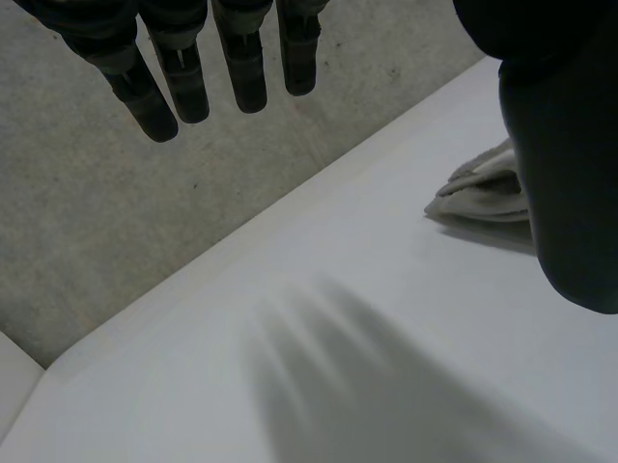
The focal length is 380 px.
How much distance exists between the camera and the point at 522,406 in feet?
0.523

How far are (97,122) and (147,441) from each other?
47.2 cm

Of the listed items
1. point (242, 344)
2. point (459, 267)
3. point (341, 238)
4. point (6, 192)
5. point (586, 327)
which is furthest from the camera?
point (6, 192)

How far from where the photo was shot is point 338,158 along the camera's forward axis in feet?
2.318

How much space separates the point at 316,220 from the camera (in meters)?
0.486

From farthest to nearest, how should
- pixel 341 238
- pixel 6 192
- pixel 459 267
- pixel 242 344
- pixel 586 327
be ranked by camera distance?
pixel 6 192 → pixel 341 238 → pixel 242 344 → pixel 459 267 → pixel 586 327

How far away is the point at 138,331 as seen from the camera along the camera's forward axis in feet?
1.634

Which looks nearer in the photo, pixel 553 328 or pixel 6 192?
pixel 553 328

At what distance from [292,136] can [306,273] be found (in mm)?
361

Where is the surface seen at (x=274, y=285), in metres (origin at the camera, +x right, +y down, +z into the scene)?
(-0.036, 0.052, 0.394)

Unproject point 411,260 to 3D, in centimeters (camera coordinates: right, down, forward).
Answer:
(8.0, 2.1, 29.7)

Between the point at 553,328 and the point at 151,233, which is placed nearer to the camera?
the point at 553,328

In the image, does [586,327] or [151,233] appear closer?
[586,327]

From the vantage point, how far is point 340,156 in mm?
707

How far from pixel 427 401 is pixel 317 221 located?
0.316 metres

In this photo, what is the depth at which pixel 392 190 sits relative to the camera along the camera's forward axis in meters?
0.435

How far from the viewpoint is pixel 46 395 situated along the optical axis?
484mm

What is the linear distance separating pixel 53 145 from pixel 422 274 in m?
0.557

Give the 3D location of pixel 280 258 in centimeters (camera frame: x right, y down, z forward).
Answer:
(-3.4, 2.8, 44.5)

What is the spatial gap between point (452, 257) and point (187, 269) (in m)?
0.453

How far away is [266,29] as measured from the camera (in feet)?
2.036

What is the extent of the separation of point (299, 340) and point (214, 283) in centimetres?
23.5

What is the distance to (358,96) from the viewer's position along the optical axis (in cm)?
69.6
